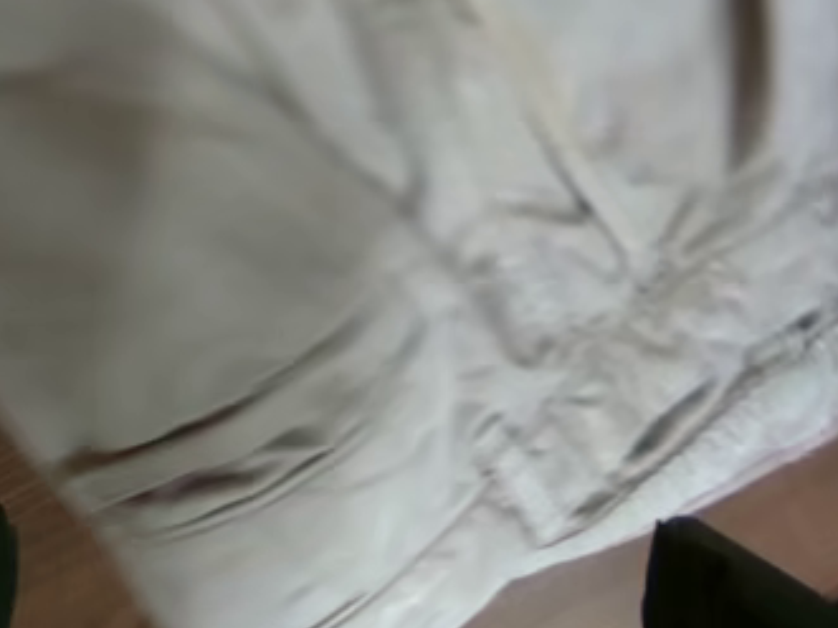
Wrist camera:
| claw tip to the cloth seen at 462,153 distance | 17.1 cm |
